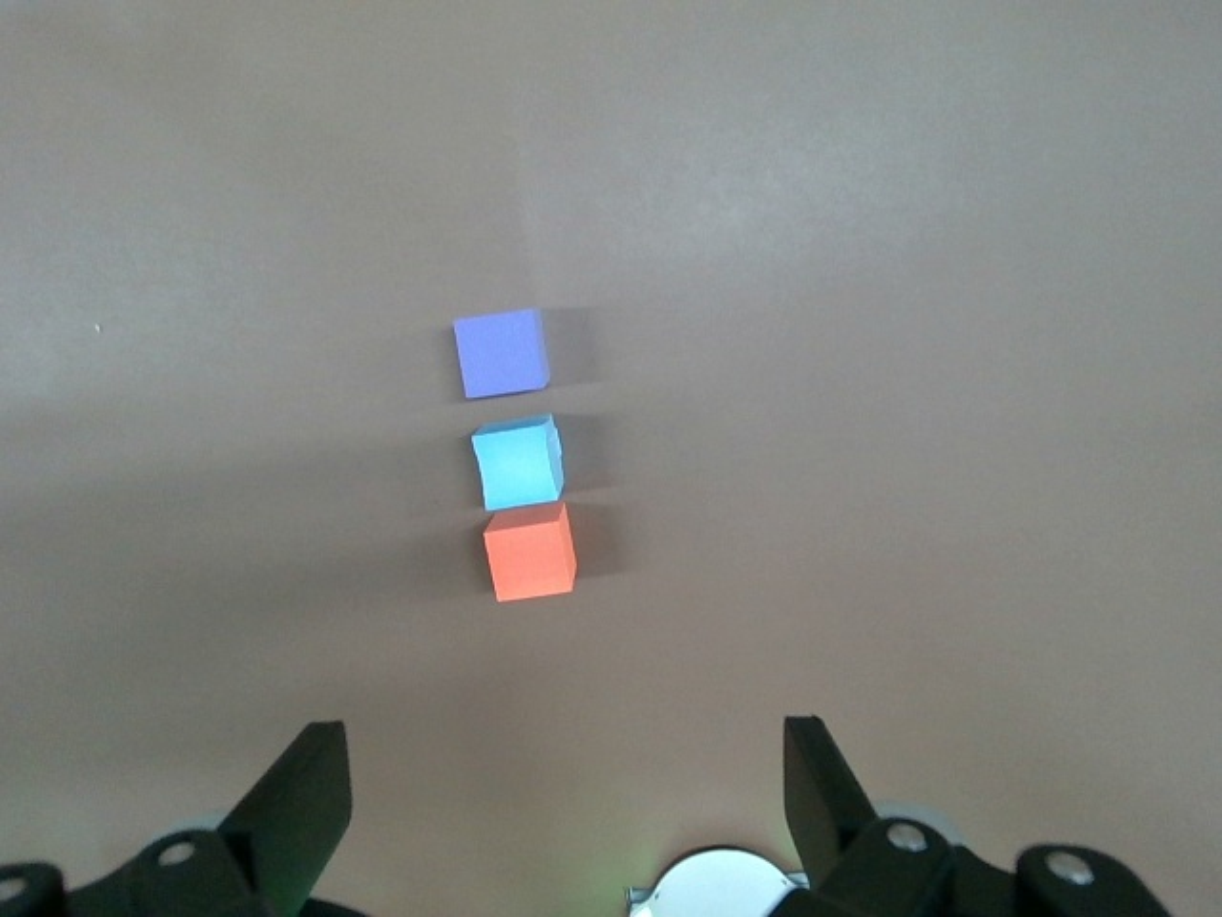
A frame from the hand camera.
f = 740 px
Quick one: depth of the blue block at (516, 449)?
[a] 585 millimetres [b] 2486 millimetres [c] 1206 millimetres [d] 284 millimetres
a

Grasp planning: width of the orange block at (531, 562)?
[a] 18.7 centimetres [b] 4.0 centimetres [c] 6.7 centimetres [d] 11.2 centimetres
c

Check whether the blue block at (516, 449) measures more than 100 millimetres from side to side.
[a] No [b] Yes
a

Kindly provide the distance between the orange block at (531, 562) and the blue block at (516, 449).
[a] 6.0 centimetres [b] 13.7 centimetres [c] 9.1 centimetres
c

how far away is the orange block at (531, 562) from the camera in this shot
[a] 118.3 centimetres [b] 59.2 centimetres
b

